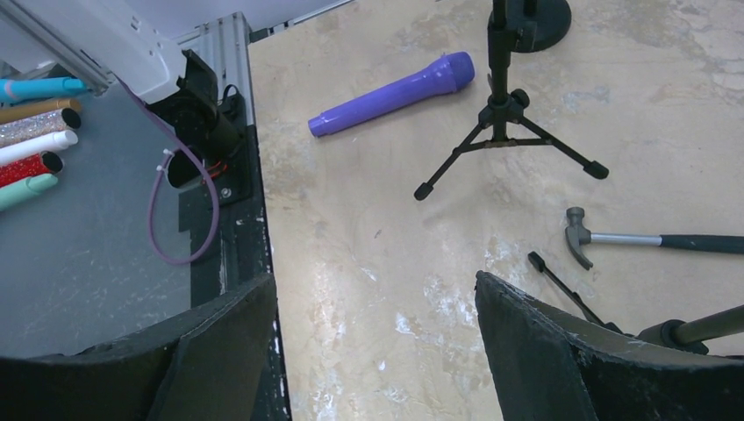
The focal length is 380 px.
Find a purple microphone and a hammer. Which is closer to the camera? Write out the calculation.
Purple microphone: pixel (445, 76), depth ≈ 48.8 cm
Hammer: pixel (698, 243), depth ≈ 36.1 cm
Comparison: 36.1 < 48.8
Closer: hammer
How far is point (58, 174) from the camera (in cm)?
64.6
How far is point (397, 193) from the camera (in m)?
0.479
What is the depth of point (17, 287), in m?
0.564
